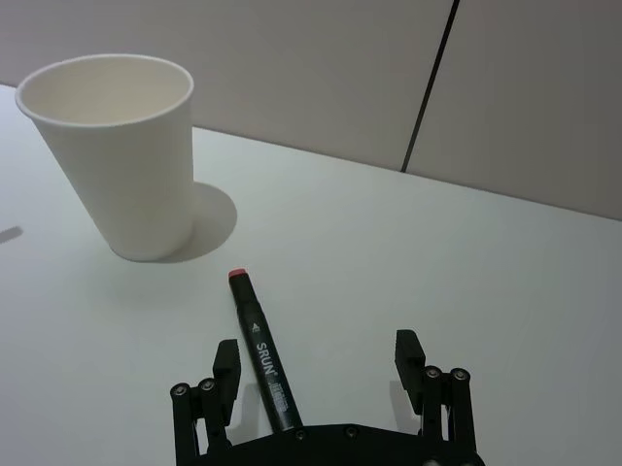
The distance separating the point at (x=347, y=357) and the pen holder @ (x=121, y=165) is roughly 18 cm.
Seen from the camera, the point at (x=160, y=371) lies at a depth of 22 cm.
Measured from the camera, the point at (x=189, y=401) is 14 cm away.
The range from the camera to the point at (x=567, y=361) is 25 cm.
